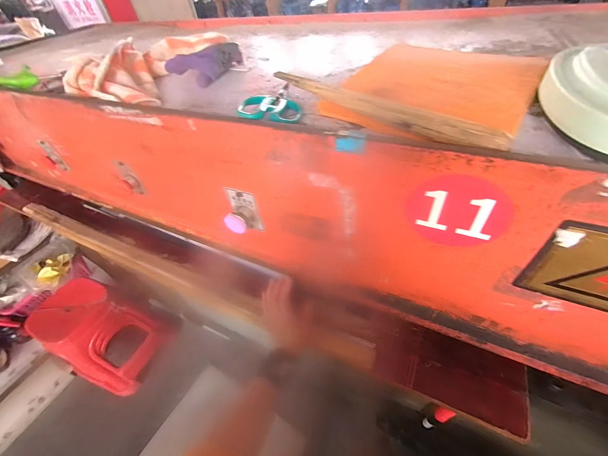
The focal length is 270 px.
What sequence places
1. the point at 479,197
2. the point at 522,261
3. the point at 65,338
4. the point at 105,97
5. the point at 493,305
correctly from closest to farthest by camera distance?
the point at 479,197 < the point at 522,261 < the point at 493,305 < the point at 105,97 < the point at 65,338

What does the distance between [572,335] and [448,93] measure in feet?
1.149

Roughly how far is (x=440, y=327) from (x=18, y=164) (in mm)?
1287

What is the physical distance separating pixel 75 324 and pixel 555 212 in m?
1.530

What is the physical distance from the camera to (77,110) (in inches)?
19.11

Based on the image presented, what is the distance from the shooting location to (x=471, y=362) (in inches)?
17.96

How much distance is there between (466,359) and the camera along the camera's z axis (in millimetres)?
461

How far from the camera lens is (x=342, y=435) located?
1.105 m

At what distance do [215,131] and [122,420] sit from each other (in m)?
1.580

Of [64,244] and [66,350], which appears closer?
[66,350]

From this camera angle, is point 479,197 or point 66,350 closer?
point 479,197

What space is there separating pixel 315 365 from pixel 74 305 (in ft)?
3.747

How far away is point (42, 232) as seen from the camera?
1.124m

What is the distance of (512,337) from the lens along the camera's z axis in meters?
0.379

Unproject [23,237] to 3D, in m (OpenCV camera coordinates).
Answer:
(-1.172, 0.038, 1.110)

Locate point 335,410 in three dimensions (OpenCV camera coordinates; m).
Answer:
(0.135, 0.778, 1.134)

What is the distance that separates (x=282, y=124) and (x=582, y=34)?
2.020ft

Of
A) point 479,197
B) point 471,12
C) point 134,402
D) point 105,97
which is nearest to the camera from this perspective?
point 479,197

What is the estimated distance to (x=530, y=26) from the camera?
544 millimetres

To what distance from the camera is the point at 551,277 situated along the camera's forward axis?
0.929 feet

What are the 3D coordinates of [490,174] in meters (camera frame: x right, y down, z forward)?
(0.166, -0.048, 0.236)

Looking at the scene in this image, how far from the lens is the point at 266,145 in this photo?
12.99 inches
